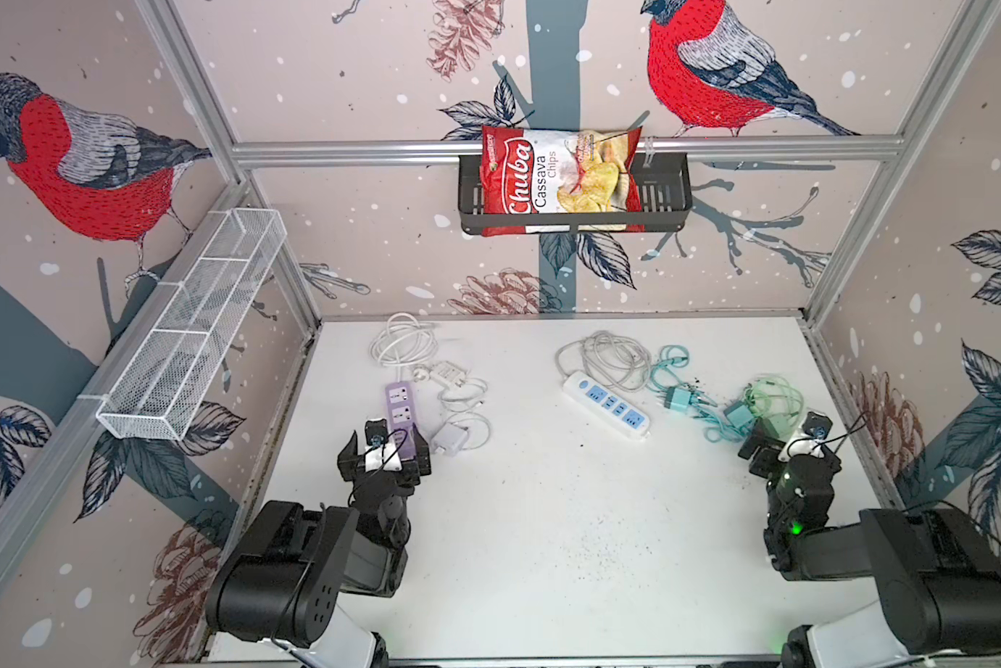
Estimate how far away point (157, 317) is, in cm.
74.0
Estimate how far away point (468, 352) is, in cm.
118.3
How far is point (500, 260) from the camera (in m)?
1.194
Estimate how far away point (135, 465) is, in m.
0.748
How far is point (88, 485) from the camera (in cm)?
66.9
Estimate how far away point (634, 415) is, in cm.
103.2
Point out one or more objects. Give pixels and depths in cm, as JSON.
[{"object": "white wire shelf", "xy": [163, 382], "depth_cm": 72.4}, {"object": "white charger adapter", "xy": [449, 370], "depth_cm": 111.1}, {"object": "white purple strip cord", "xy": [409, 342], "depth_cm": 118.7}]
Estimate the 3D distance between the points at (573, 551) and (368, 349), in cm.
62.8
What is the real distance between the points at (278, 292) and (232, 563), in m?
0.835
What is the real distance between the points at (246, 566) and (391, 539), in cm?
26.0
